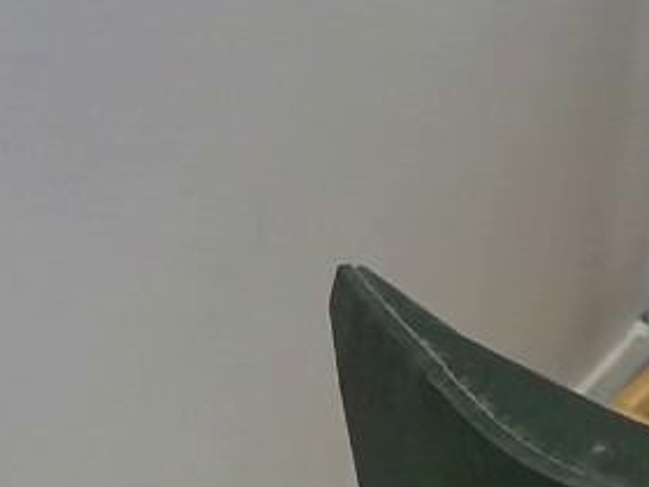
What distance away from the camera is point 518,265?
2.340ft

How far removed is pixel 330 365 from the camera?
55.7 cm

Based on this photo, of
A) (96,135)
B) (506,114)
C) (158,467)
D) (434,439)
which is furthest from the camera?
(506,114)

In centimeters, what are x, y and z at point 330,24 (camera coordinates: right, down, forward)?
(0.3, -11.1, 46.2)

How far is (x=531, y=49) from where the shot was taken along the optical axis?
632mm

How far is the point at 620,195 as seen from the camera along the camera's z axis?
0.828 metres

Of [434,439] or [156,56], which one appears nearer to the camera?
[434,439]

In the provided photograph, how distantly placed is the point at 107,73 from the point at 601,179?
0.527 meters

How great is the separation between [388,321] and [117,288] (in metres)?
0.299

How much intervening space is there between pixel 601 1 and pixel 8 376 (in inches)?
20.27

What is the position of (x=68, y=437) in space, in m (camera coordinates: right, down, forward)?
(-0.117, 0.089, 0.408)

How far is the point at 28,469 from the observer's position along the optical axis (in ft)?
1.299

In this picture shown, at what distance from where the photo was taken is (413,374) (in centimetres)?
10.9

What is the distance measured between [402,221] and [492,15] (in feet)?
0.462

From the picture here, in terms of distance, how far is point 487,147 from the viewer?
62.5cm

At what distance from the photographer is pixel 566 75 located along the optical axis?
682 millimetres

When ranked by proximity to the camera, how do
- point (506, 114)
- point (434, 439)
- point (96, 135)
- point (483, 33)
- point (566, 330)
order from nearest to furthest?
point (434, 439)
point (96, 135)
point (483, 33)
point (506, 114)
point (566, 330)

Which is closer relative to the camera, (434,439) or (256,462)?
(434,439)

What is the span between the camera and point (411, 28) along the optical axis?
1.695 feet

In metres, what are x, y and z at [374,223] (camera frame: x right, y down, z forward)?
(0.028, -0.012, 0.549)

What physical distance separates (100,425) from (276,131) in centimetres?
16.6

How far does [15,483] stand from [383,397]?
31.6 cm

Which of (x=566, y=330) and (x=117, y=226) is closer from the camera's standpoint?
(x=117, y=226)
